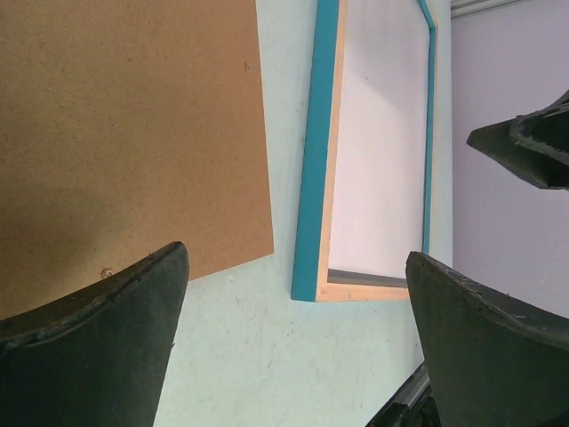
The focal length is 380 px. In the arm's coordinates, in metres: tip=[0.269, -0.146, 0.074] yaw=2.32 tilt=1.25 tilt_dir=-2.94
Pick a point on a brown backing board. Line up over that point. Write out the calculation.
Brown backing board: at (93, 160)
Where the gripper would land: (176, 257)
Gap right in the picture ≈ -0.044 m
Gap up in the picture ≈ 0.039 m
Picture right, in the arm's axes = (cos(yaw), sin(yaw)) = (cos(2.32), sin(2.32)) = (-0.681, 0.732)
Picture up, in the arm's axes = (-sin(yaw), cos(yaw)) = (-0.732, -0.681)
Move = gap right × picture right + gap up × picture up = -0.044 × (-0.681, 0.732) + 0.039 × (-0.732, -0.681) = (0.001, -0.059) m
New position = tip + move = (0.269, -0.146) + (0.001, -0.059) = (0.270, -0.205) m
Distance to move = √(0.001² + (-0.059)²) = 0.059 m
Already lined up (within 0.02 m)? 0.059 ≥ 0.02, so no
